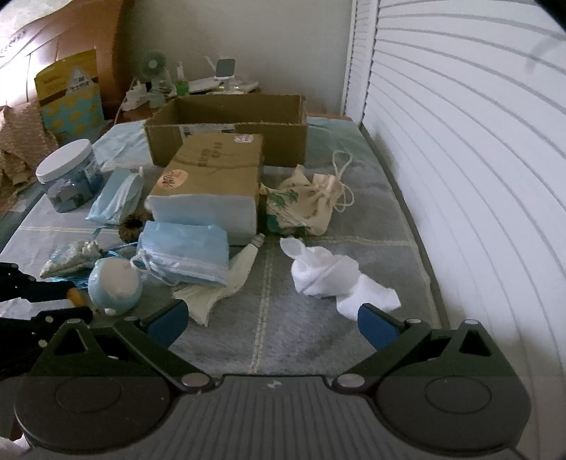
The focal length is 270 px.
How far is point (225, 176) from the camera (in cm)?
22.5
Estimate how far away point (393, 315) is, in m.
0.197
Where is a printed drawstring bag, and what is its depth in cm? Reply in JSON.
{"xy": [307, 206], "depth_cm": 25.0}
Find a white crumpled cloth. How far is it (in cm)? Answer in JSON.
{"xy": [329, 279], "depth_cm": 18.2}
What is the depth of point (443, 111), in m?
0.211
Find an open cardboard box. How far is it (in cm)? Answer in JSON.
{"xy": [230, 116], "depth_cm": 41.8}
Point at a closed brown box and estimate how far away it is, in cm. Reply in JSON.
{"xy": [212, 166], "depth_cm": 23.6}
